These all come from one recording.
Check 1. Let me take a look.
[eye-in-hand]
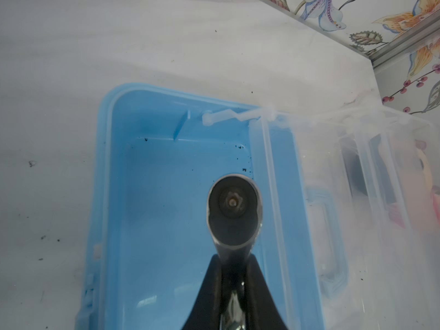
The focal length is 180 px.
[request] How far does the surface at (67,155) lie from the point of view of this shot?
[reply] About 16.2 centimetres.
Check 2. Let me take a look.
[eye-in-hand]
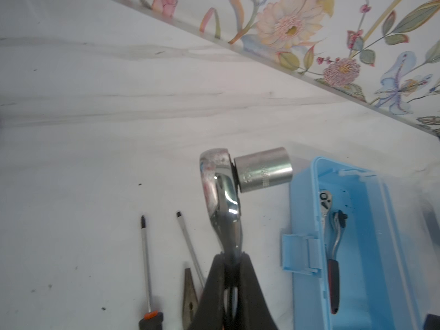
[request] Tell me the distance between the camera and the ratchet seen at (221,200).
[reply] About 7.8 centimetres.
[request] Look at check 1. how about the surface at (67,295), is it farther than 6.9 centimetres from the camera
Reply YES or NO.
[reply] YES.
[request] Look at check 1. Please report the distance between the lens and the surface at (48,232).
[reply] About 14.8 centimetres.
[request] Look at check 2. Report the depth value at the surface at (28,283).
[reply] About 20.8 centimetres.
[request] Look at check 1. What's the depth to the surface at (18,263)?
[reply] About 14.0 centimetres.
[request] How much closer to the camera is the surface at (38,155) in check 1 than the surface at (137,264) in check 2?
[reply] 8.1 centimetres.
